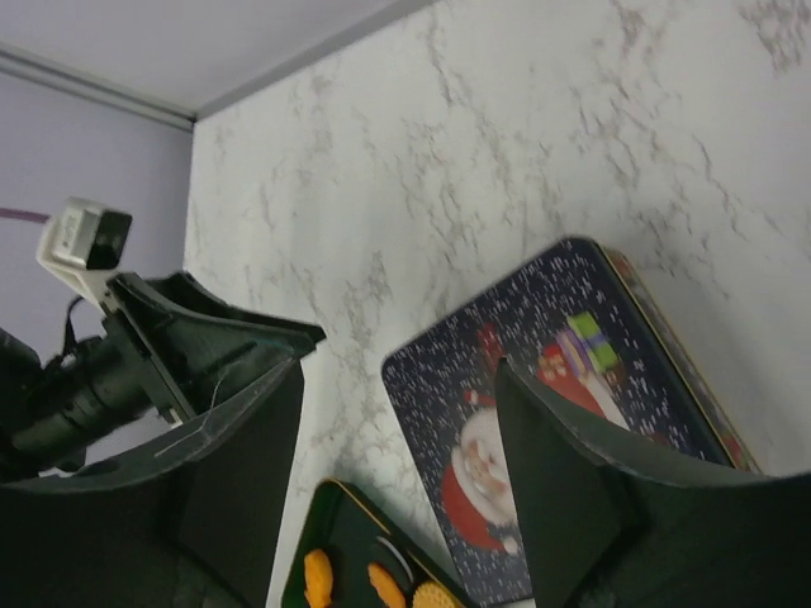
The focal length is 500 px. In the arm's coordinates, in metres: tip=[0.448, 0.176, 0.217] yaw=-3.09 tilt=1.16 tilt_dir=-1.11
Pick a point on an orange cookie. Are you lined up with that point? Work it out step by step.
Orange cookie: at (382, 579)
Where the gripper would land, going straight down: (588, 371)
Offset right in the picture ≈ -0.198 m
Offset up in the picture ≈ -0.167 m
Picture right, in the arm's axes = (cos(yaw), sin(yaw)) = (cos(-3.09), sin(-3.09)) = (-0.999, -0.052)
Picture up, in the arm's axes = (-sin(yaw), cos(yaw)) = (0.052, -0.999)
Move = offset right * picture right + offset up * picture up = -0.198 * (-0.999, -0.052) + (-0.167) * (0.052, -0.999) = (0.189, 0.177) m
Goal = tip + move = (0.448, 0.176) + (0.189, 0.177) = (0.637, 0.353) m
Distance to move = sqrt(0.189^2 + 0.177^2) = 0.259 m
Lined up (within 0.02 m)? 0.259 >= 0.02, so no
